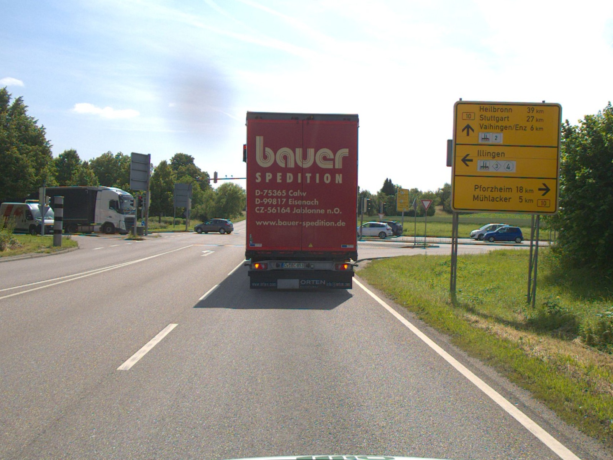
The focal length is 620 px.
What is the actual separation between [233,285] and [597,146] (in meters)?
10.1

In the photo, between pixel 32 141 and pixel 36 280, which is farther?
pixel 32 141

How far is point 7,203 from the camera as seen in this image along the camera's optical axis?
49553 mm

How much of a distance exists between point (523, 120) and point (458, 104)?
1.57 m

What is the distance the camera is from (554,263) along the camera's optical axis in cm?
2145

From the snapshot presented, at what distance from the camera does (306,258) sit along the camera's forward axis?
1615 cm

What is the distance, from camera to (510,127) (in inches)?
575

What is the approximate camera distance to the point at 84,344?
7.83 m

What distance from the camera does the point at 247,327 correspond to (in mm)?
9217

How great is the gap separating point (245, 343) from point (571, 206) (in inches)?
473

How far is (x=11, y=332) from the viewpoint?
8.38m

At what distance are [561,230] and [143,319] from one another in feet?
40.7

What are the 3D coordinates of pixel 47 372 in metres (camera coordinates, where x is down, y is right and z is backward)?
(1.39, -2.65, -6.37)

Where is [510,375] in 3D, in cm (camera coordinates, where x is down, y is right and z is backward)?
(146, 215, -652)

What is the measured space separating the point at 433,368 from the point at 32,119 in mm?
43951

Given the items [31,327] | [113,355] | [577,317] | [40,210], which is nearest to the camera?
[113,355]

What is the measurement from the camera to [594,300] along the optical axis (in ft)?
45.6

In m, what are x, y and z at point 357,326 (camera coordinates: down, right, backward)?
(1.40, 0.77, -9.43)

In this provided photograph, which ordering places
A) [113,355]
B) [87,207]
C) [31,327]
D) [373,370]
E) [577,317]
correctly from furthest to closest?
[87,207]
[577,317]
[31,327]
[113,355]
[373,370]

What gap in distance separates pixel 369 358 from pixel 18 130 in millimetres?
42617

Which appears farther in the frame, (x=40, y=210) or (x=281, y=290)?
(x=40, y=210)

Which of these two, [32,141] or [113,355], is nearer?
[113,355]

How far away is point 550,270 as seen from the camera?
823 inches
